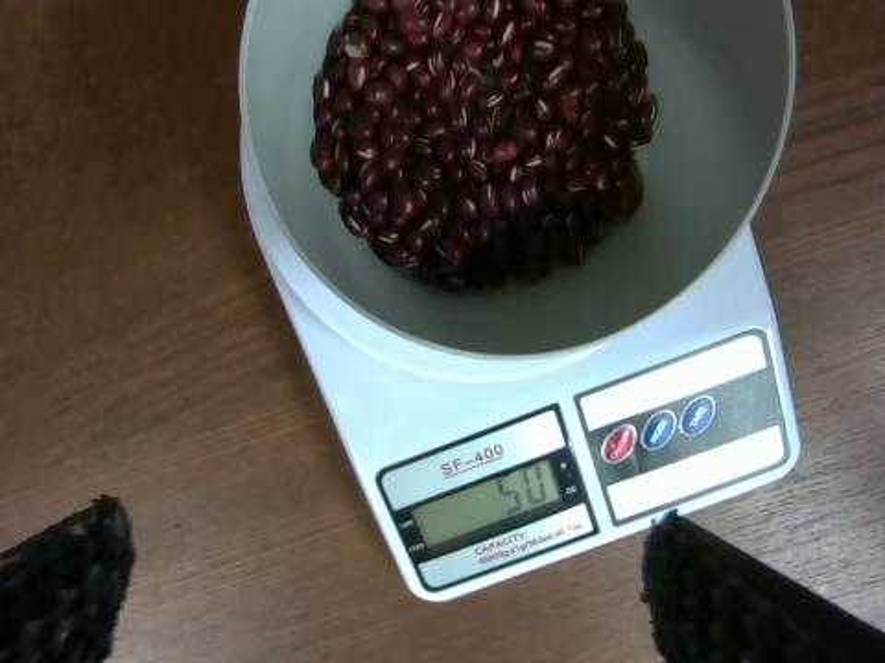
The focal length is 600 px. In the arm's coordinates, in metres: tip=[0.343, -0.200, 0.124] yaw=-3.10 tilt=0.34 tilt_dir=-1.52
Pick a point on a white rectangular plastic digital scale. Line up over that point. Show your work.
White rectangular plastic digital scale: pixel (522, 461)
Going straight down, the gripper lands at: (396, 395)
Offset right in the picture ~ 0.044 m
Offset up in the picture ~ -0.024 m
Picture right, in the arm's axes = (cos(yaw), sin(yaw)) = (cos(-3.10), sin(-3.10)) = (-0.999, -0.042)
Picture up, in the arm's axes = (-sin(yaw), cos(yaw)) = (0.042, -0.999)
Move = offset right * picture right + offset up * picture up = 0.044 * (-0.999, -0.042) + (-0.024) * (0.042, -0.999) = (-0.045, 0.022) m
New position = tip + move = (0.343, -0.200) + (-0.045, 0.022) = (0.298, -0.178) m
Length of the move = sqrt((-0.045)**2 + 0.022**2) = 0.050 m
Lined up to begin with (within 0.02 m)? 0.050 >= 0.02, so no
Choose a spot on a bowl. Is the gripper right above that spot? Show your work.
Bowl: pixel (719, 43)
Going straight down, the gripper lands at: (396, 395)
Offset right in the picture ~ 0.076 m
Offset up in the picture ~ 0.098 m
Picture right, in the arm's axes = (cos(yaw), sin(yaw)) = (cos(-3.10), sin(-3.10)) = (-0.999, -0.042)
Picture up, in the arm's axes = (-sin(yaw), cos(yaw)) = (0.042, -0.999)
Move = offset right * picture right + offset up * picture up = 0.076 * (-0.999, -0.042) + 0.098 * (0.042, -0.999) = (-0.072, -0.101) m
New position = tip + move = (0.343, -0.200) + (-0.072, -0.101) = (0.271, -0.301) m
Length of the move = sqrt((-0.072)**2 + (-0.101)**2) = 0.124 m
Lined up (within 0.02 m)? 0.124 >= 0.02, so no
